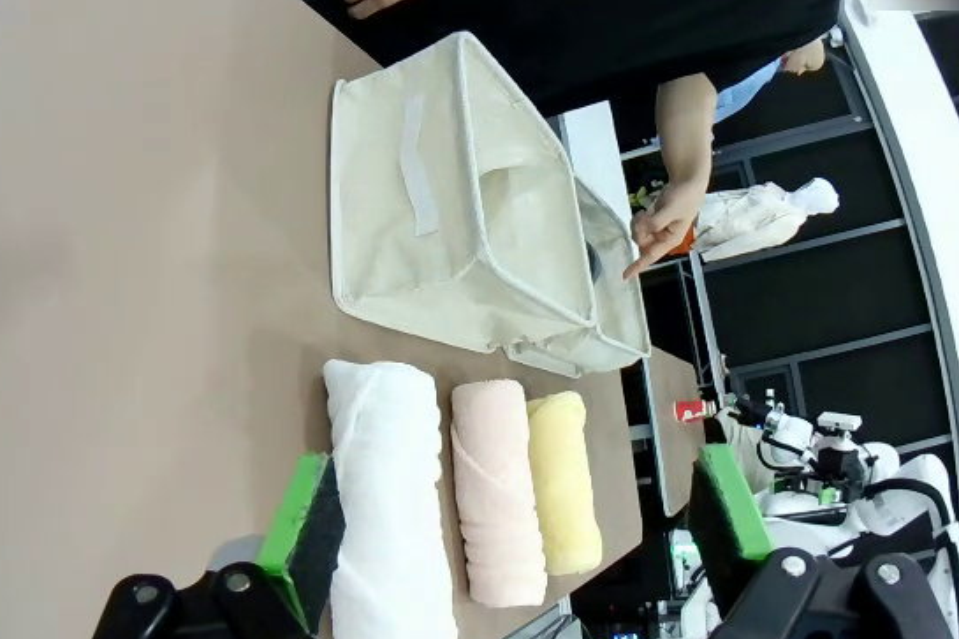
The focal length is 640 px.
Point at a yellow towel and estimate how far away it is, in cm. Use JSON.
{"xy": [556, 418], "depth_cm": 71.7}
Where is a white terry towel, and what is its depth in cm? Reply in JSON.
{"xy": [393, 585], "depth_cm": 36.6}
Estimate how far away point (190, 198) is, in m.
0.367
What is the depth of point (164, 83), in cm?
35.9
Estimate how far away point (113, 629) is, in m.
0.075
